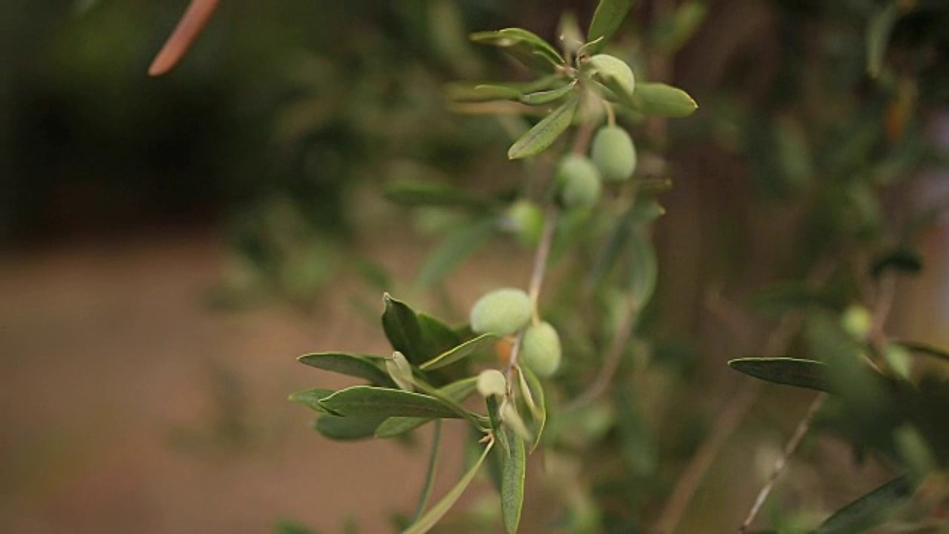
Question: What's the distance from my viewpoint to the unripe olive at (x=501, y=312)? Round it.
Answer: 50 cm from the camera.

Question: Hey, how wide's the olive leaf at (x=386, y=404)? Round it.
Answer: 1 cm wide.

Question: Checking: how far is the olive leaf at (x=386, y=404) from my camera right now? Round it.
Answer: Somewhere near 46 cm.

